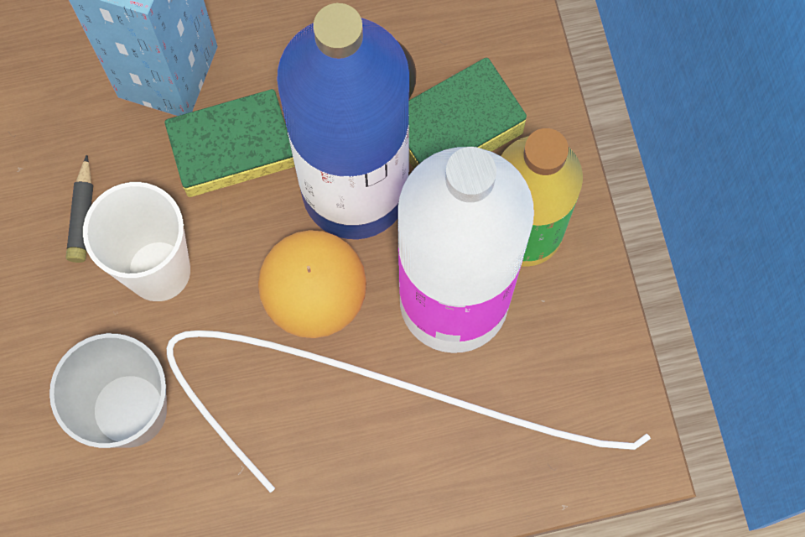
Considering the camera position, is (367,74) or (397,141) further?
(397,141)

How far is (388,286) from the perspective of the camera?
1.159 metres

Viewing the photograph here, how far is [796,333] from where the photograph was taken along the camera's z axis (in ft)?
4.775

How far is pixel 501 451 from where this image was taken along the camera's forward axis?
1123 mm

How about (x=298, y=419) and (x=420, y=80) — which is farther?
(x=420, y=80)

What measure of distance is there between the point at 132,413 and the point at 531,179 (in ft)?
1.212

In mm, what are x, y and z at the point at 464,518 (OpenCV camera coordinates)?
(48, 193, 1109)

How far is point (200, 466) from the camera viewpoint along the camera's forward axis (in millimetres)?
1120

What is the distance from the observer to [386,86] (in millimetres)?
934

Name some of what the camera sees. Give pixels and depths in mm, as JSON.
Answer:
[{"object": "bottle", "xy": [461, 246], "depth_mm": 900}]

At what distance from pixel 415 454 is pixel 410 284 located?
17.4cm

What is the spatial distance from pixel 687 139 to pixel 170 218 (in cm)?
79.7

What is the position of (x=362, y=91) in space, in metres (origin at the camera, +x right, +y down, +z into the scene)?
(-0.026, -0.114, 0.920)

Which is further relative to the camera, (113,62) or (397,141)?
(113,62)

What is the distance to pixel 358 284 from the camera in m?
1.099

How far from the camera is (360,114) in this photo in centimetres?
93.3

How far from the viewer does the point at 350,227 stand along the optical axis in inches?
44.82

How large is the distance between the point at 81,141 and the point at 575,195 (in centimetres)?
42.4
